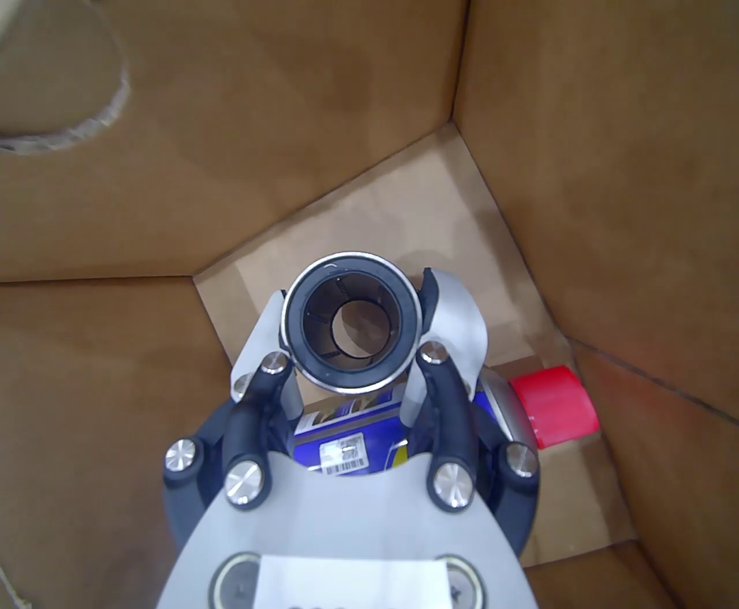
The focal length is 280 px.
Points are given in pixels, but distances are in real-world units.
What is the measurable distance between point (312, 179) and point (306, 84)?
63 mm

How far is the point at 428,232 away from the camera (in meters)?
0.168

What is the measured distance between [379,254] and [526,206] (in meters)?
0.085

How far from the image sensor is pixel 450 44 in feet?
0.322

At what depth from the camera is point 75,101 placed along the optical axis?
63 mm

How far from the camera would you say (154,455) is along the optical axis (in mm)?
143

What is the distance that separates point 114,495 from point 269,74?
189mm

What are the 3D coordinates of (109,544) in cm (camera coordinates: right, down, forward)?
(-11.0, 11.3, 10.9)

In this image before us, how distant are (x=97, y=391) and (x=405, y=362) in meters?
0.153

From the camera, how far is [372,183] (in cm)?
17.3

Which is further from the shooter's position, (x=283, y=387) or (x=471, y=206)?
(x=471, y=206)

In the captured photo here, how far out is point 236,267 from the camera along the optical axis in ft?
0.670

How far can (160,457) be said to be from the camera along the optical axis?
0.146 metres

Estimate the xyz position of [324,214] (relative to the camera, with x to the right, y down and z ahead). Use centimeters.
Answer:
(-2.2, -5.2, 18.3)

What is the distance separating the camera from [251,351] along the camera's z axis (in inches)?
3.87

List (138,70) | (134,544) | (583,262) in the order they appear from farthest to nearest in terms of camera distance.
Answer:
1. (134,544)
2. (583,262)
3. (138,70)

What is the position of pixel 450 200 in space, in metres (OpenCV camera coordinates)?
(0.055, -0.056, 0.163)

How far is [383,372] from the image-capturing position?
0.096 meters

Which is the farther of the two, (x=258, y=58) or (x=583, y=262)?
(x=583, y=262)

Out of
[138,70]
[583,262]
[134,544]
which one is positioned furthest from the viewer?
[134,544]

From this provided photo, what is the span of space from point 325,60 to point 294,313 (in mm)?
85

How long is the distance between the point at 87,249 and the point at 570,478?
296 mm

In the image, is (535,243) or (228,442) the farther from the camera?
(535,243)
